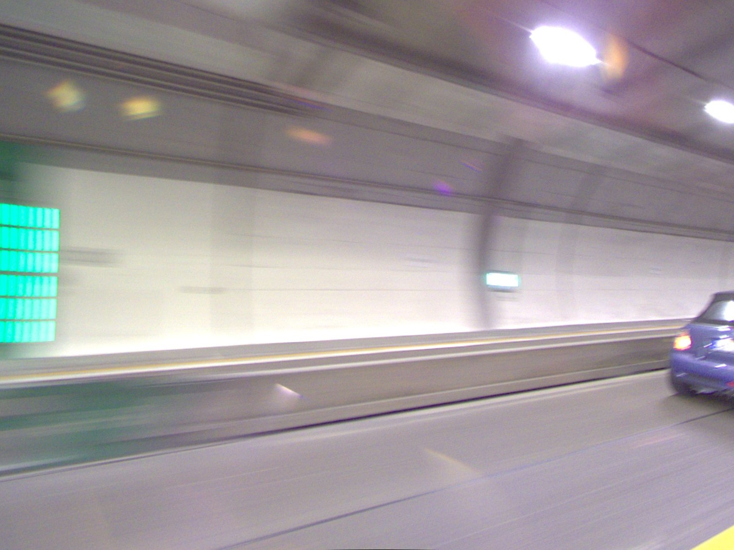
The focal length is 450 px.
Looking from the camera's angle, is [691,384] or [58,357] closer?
[691,384]

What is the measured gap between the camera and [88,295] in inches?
308

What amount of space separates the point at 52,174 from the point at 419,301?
755 centimetres

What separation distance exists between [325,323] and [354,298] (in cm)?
89

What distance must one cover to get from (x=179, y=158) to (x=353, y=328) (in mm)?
4707

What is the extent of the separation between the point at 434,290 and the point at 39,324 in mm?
7939

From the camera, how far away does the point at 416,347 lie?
9108mm

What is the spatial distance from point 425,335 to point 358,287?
6.24ft

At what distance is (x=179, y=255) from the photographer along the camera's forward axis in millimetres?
8527

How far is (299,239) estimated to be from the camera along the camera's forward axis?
9.58 m

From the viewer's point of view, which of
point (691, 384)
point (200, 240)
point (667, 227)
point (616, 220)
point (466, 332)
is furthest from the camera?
point (667, 227)

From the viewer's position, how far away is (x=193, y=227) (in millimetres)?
8588

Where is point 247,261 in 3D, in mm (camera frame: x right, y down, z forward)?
(-2375, -250, 9113)

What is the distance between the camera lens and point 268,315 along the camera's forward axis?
917 centimetres

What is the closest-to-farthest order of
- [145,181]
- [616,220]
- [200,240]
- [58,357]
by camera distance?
[58,357] → [145,181] → [200,240] → [616,220]

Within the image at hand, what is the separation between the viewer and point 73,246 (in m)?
7.75

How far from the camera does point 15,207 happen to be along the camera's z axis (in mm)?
7337

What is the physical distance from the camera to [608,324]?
1335 centimetres

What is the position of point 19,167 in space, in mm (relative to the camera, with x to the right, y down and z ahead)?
(-5386, -1609, 7242)

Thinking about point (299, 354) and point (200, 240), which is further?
point (200, 240)

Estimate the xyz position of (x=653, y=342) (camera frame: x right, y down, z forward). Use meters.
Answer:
(2.93, 0.67, 4.51)

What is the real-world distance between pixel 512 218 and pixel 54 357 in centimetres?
1059

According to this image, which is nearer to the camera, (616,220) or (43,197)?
(43,197)
